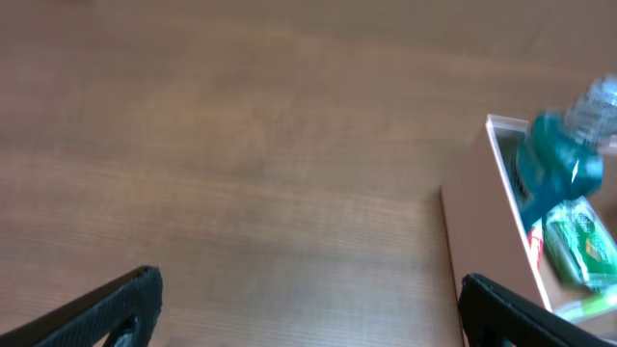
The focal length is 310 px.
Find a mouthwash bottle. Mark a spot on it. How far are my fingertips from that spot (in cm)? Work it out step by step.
Where the fingertips would meet: pixel (306, 285), depth ≈ 9.5 cm
Mouthwash bottle: pixel (555, 167), depth ≈ 21.9 cm
Ahead = object depth - fingertip depth = 21.9 - 9.5 = 12.4 cm
Right of the fingertips ≈ 17.5 cm
Down from the fingertips ≈ -3.9 cm
Straight-line distance = √(ahead² + right² + down²) = √(12.4² + 17.5² + (-3.9)²) = 21.8 cm
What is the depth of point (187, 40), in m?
0.52
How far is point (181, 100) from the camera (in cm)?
41.8
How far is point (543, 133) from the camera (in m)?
0.24
